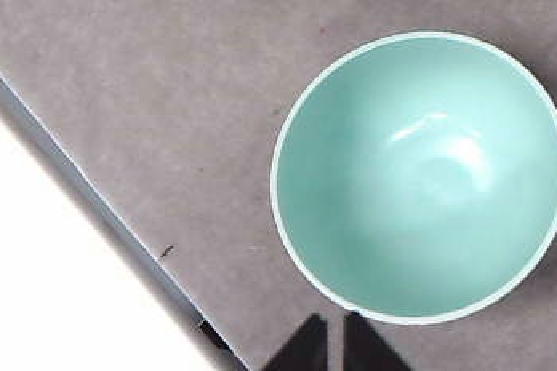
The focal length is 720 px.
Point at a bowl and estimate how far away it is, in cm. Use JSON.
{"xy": [424, 175], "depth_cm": 33.7}
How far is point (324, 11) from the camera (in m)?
0.38
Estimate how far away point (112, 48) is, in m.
0.42
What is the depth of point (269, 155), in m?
0.37
